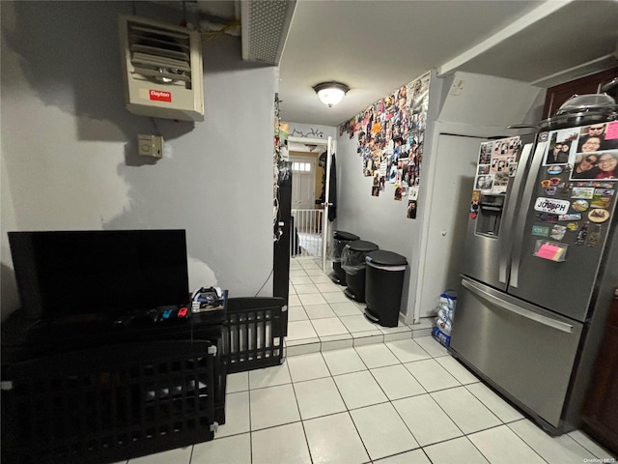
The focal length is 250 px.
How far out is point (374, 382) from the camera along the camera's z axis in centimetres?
184

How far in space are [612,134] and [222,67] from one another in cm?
216

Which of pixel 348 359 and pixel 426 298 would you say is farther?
pixel 426 298

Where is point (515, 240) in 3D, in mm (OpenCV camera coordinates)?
(1331, 53, 1591)

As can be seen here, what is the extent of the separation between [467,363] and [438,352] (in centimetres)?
25

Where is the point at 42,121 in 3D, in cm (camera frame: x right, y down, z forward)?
(-148, -62, 137)

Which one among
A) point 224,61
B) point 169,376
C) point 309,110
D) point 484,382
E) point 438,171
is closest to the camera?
point 169,376

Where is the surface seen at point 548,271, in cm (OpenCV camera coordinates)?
(141, 23, 145)

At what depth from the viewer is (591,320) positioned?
133cm

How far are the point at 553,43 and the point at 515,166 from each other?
800mm

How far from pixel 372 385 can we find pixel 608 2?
2.56 metres

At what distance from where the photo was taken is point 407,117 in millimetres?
2457

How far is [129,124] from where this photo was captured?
1492 mm

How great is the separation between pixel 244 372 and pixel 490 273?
196 centimetres

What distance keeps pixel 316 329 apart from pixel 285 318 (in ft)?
1.53

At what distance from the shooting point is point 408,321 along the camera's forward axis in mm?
2490

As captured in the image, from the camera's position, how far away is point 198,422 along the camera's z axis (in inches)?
53.2

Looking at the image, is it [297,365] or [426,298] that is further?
[426,298]

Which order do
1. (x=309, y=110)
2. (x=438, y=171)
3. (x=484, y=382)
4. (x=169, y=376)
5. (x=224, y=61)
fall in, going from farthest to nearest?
(x=309, y=110) > (x=438, y=171) > (x=484, y=382) > (x=224, y=61) > (x=169, y=376)

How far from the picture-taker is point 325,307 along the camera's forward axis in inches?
110

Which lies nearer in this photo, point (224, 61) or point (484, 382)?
point (224, 61)

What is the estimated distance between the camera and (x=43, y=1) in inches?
50.8

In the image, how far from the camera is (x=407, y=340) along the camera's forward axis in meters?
2.38
